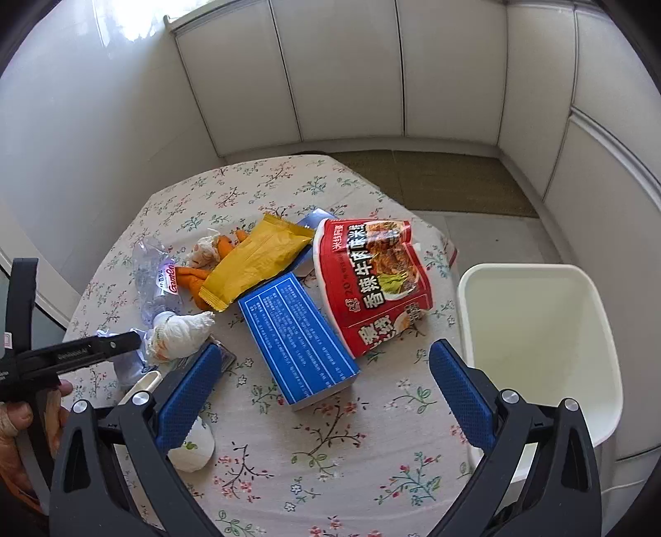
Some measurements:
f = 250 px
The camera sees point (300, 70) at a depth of 66.7 centimetres.
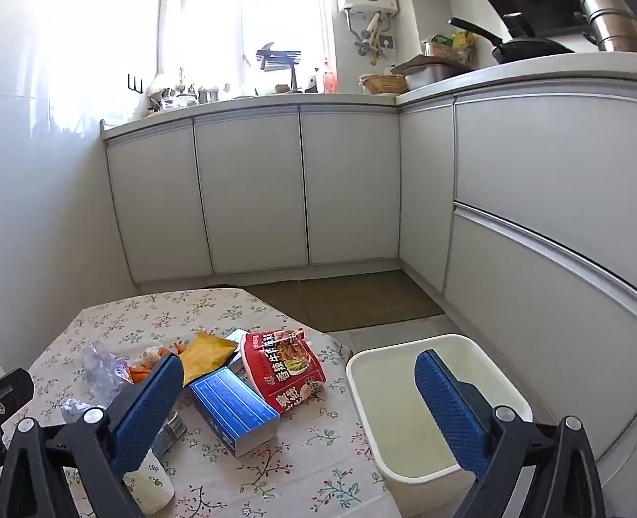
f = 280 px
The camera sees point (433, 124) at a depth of 79.3 centimetres.
